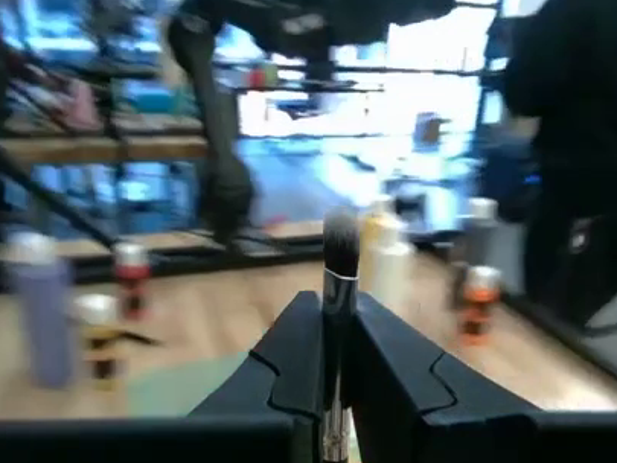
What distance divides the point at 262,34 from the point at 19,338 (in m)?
0.483

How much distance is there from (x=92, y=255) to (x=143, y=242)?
9.3cm

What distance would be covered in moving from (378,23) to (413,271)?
49.4cm

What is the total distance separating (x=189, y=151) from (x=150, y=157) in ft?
0.462

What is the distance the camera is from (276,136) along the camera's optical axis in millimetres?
4974

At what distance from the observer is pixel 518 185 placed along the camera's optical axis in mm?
3579

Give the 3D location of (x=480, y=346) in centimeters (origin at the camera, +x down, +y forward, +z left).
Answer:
(14.8, 64.1, -22.1)

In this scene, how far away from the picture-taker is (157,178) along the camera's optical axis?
2.747m

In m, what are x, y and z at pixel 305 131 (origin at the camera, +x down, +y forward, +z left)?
(-0.997, 4.963, 0.034)

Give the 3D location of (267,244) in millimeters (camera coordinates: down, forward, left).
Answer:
(22, 855, 72)

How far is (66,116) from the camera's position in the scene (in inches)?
71.62

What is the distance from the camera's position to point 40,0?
8.710 ft

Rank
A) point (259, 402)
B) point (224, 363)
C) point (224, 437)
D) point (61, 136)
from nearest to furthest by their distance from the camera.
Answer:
1. point (224, 437)
2. point (259, 402)
3. point (224, 363)
4. point (61, 136)

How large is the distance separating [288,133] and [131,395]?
4596 millimetres

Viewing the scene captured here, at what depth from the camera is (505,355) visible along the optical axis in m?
0.626

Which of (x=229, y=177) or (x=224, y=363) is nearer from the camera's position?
(x=224, y=363)

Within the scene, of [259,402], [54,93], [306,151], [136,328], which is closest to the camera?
[259,402]

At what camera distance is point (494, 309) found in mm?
735

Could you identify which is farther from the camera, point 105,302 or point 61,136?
point 61,136

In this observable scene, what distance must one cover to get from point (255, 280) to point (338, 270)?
693 mm

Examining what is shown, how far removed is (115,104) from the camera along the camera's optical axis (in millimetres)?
1889

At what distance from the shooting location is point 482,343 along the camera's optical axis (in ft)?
2.128

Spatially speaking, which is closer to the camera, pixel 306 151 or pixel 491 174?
pixel 491 174
